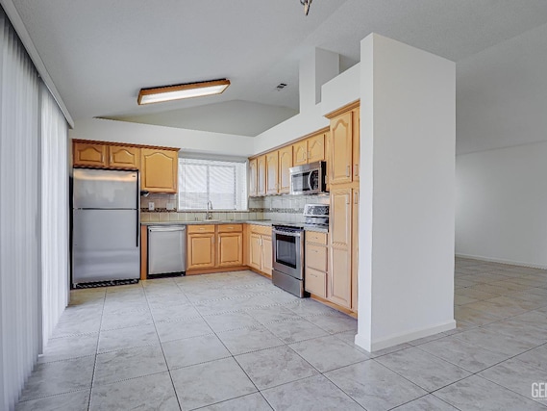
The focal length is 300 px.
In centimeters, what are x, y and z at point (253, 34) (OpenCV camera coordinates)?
(-20, -169, 300)

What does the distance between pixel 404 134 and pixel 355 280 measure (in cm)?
147

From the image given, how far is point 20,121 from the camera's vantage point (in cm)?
193

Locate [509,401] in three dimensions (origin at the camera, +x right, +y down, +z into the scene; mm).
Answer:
(1397, 1161, 1859)

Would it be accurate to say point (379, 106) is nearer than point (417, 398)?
No

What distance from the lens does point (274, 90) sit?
18.0ft

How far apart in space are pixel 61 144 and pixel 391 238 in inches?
145

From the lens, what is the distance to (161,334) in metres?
2.72

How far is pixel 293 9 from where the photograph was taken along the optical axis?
2.76m

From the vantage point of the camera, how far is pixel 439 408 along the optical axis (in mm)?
1777

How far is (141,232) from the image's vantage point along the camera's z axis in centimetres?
471

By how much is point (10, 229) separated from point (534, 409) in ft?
10.6

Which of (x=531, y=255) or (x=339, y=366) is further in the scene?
(x=531, y=255)

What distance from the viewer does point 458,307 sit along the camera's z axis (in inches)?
143

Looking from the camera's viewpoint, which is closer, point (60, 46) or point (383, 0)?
point (60, 46)

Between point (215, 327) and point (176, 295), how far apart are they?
1284 millimetres

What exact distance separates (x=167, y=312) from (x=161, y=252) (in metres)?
1.69

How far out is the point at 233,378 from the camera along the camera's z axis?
6.68ft

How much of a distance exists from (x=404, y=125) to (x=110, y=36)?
248 cm

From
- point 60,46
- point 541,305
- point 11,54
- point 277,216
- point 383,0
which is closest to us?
point 11,54

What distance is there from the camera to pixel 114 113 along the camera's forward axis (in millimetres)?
4539

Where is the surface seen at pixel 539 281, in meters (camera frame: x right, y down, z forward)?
(4.18, 1.20, 4.96)

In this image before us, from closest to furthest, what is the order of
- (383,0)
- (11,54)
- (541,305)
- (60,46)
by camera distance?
(11,54) < (60,46) < (383,0) < (541,305)
